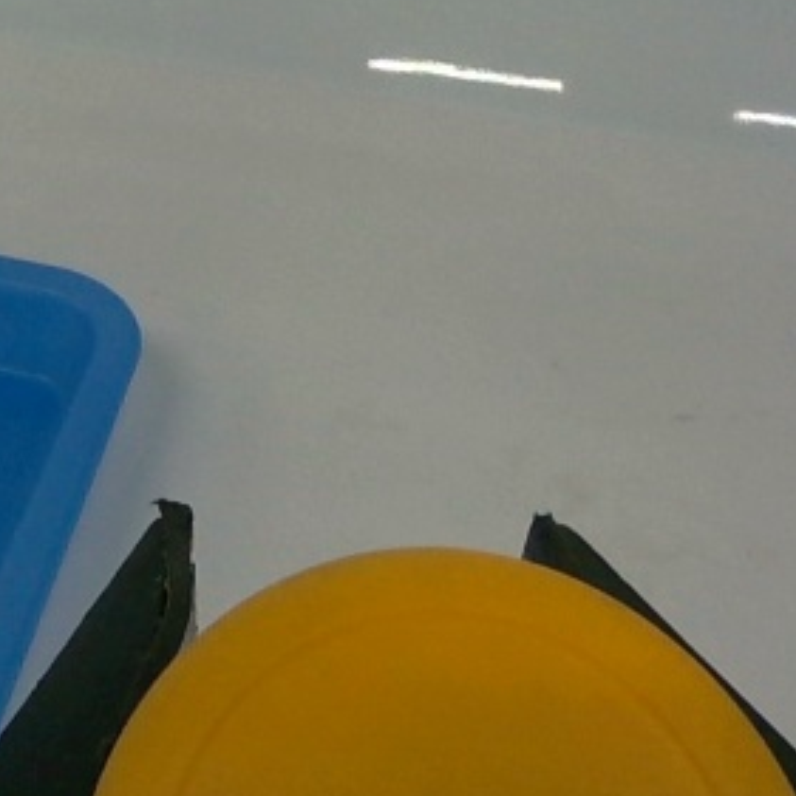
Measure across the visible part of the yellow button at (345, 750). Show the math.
Actual size ≈ 3.8 cm
Endpoints: (117, 750), (766, 750)
Apparent size = 766 − 117 = 649 px
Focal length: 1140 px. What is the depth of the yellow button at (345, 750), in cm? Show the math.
Depth = focal length × actual size ÷ apparent size = 1140 × 3.8 ÷ 649 = 6.7 cm
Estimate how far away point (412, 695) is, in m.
0.066
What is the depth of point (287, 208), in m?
0.470
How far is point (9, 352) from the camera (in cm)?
36.5
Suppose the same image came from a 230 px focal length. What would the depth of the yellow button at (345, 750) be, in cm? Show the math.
Depth = focal length × actual size ÷ apparent size = 230 × 3.8 ÷ 649 = 1.3 cm
